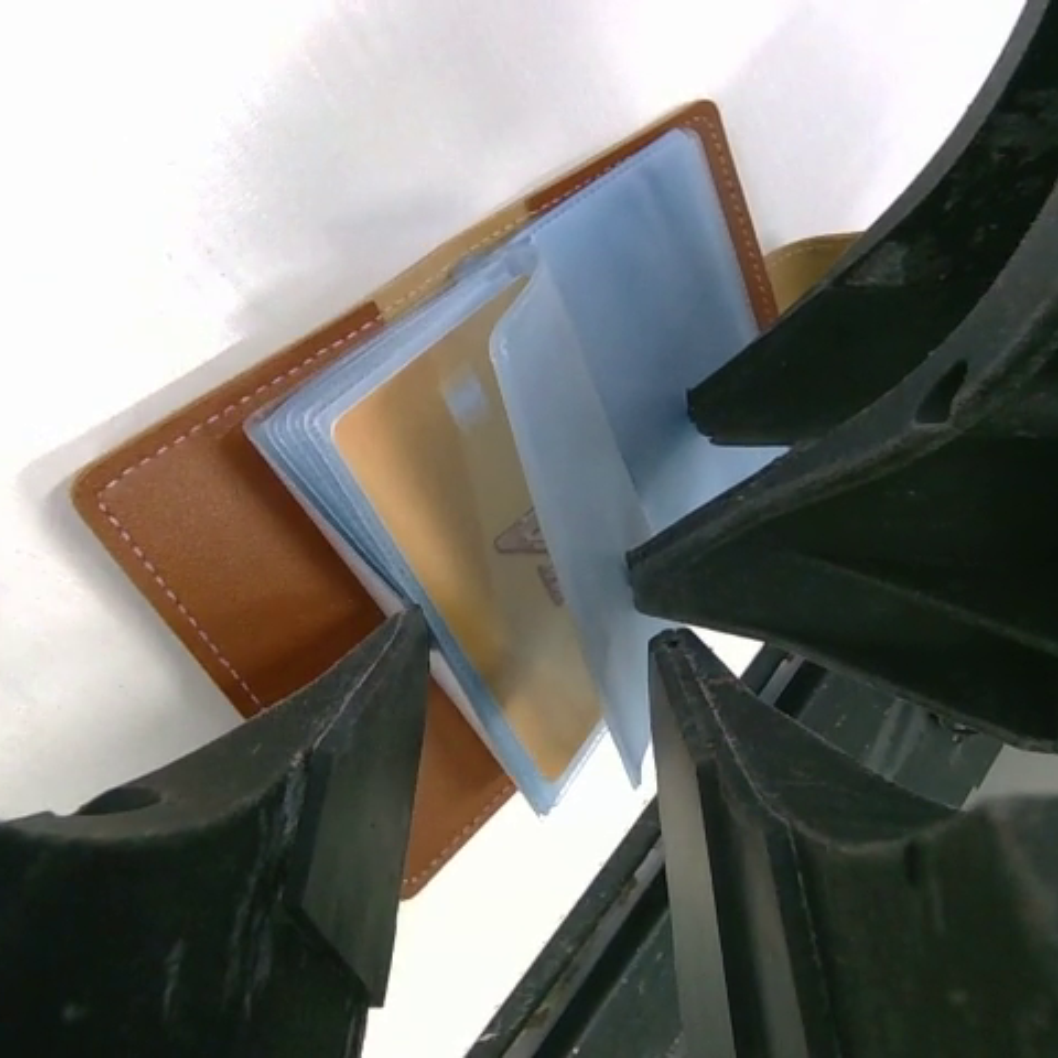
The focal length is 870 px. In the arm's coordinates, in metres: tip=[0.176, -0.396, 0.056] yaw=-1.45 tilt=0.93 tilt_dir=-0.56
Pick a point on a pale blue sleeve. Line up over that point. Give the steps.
Pale blue sleeve: pixel (565, 474)
Going straight down, the gripper lands at: (498, 625)
Offset right in the picture ≈ 0.014 m
Offset up in the picture ≈ 0.027 m
Picture right, in the arm's axes = (cos(yaw), sin(yaw)) = (cos(-1.45), sin(-1.45)) = (0.121, -0.993)
Picture up, in the arm's axes = (-sin(yaw), cos(yaw)) = (0.993, 0.121)
Move = offset right × picture right + offset up × picture up = 0.014 × (0.121, -0.993) + 0.027 × (0.993, 0.121) = (0.029, -0.011) m
Goal = tip + move = (0.176, -0.396) + (0.029, -0.011) = (0.205, -0.407) m
Distance to move = √(0.029² + (-0.011)²) = 0.031 m
Lined up already (within 0.02 m)? 0.031 ≥ 0.02, so no
